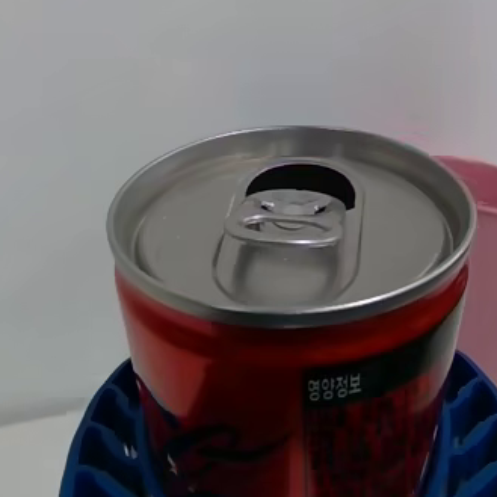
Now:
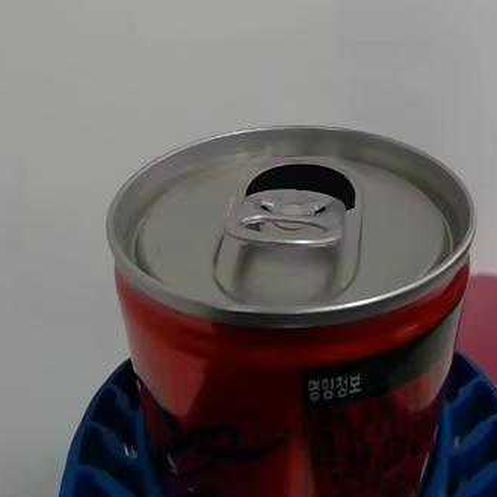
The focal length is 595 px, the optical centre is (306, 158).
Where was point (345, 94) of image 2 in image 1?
out of view
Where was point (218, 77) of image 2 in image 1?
out of view
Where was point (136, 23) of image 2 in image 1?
out of view
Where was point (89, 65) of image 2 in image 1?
out of view
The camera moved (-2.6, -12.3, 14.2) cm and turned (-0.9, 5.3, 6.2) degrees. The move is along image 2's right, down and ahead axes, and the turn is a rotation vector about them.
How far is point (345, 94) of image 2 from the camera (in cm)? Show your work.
Same point in image 1: out of view, so can't triangulate
Depth ≈ 38.8 cm
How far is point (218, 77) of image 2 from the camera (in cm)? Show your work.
Same point in image 1: out of view, so can't triangulate
Depth ≈ 32.9 cm
